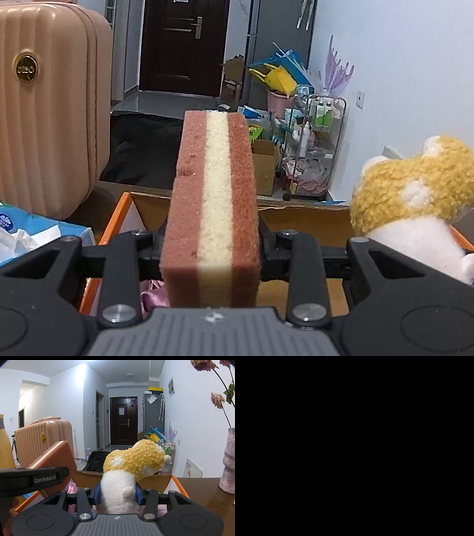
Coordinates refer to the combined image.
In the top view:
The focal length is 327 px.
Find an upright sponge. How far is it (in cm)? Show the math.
Location: (213, 195)
Endpoints: (168, 209), (257, 209)
Size in pixels = 257 - 168 = 89 px
Physical size ≈ 3.0 cm
Depth = focal length × physical size / size in pixels = 327 × 3.0 / 89 = 11.0 cm
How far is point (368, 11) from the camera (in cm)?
158.2
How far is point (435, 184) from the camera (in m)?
0.159
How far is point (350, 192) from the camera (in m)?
1.680
